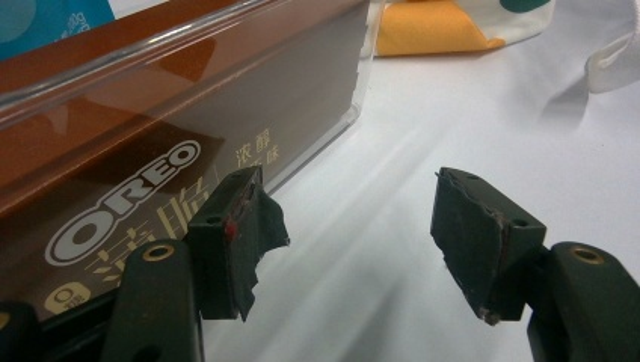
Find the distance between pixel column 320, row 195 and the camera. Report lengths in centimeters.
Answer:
around 14.1 centimeters
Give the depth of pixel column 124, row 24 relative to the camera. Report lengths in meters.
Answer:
around 0.097 meters
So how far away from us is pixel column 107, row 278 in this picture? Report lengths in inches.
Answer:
around 3.1 inches
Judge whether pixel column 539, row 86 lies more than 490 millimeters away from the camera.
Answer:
no
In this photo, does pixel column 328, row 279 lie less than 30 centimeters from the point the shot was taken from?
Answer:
yes
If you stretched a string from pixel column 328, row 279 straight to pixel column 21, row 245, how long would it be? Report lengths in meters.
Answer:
around 0.085 meters
